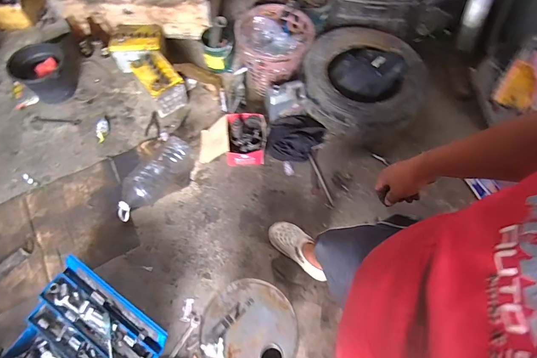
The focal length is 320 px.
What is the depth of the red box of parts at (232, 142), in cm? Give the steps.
Edge pixels: (200, 139), (266, 139)
True span ≈ 31.9 cm
Span in pixels = 266 − 200 = 66 px
Depth = focal length × true span ÷ span in pixels = 320 × 31.9 ÷ 66 = 154.7 cm
